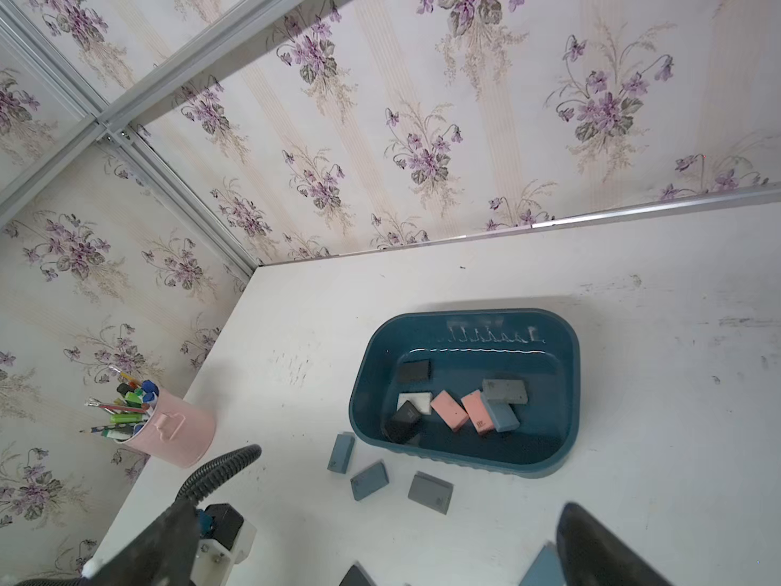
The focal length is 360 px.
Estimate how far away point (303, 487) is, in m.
0.48
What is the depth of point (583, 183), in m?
0.51
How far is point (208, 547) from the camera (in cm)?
31.4
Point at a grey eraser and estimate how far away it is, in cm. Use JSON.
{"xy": [428, 490], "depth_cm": 39.5}
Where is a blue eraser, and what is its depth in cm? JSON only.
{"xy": [343, 444], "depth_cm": 48.0}
